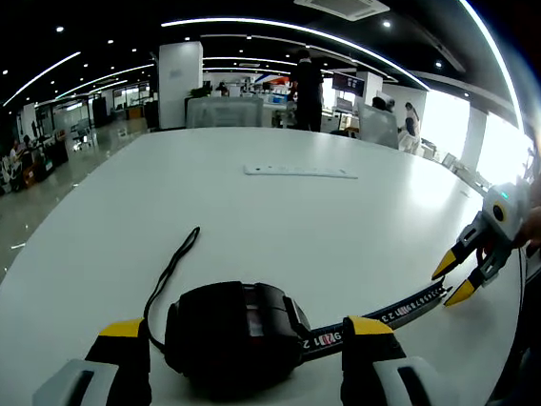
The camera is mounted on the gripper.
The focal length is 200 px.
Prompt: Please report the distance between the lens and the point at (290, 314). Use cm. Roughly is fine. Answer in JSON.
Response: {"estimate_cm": 9}

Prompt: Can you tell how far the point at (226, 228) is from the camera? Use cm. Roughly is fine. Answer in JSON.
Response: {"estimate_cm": 26}

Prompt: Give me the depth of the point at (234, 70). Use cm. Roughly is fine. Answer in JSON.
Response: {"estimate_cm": 540}

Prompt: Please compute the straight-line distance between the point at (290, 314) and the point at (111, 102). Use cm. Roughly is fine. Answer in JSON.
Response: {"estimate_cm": 694}

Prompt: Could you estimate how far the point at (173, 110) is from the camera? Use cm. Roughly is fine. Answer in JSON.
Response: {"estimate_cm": 443}

